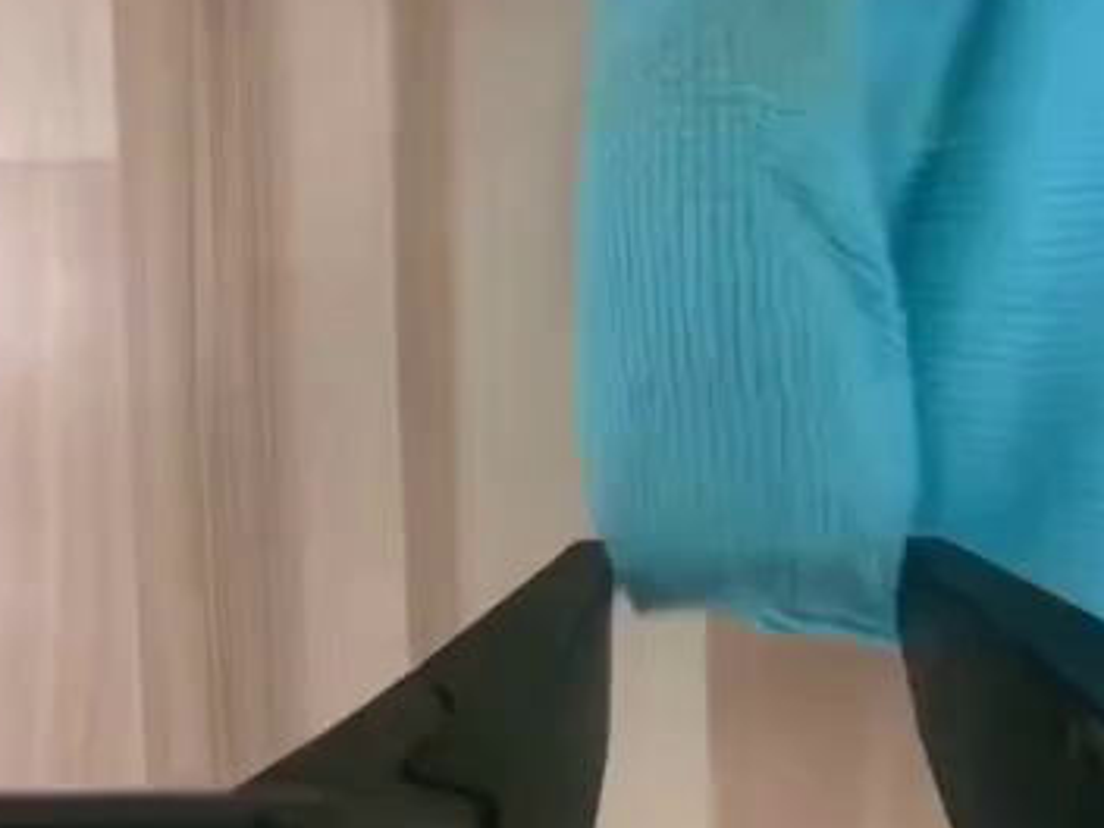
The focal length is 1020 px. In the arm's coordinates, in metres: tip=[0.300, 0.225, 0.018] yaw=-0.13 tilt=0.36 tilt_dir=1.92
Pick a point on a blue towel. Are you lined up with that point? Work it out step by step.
Blue towel: at (1042, 117)
Where the gripper would land: (757, 573)
Error right in the image: about 0.030 m
Error up in the image: about 0.049 m
Image right, in the arm's axes = (cos(yaw), sin(yaw)) = (cos(-0.13), sin(-0.13)) = (0.992, -0.130)
Image up, in the arm's axes = (-sin(yaw), cos(yaw)) = (0.130, 0.992)
Move = error right * image right + error up * image up = 0.030 * (0.992, -0.130) + 0.049 * (0.130, 0.992) = (0.036, 0.045) m
Target = tip + move = (0.300, 0.225) + (0.036, 0.045) = (0.336, 0.270) m
Length of the move = sqrt(0.036^2 + 0.045^2) = 0.058 m
Lined up (within 0.02 m)? 0.058 >= 0.02, so no
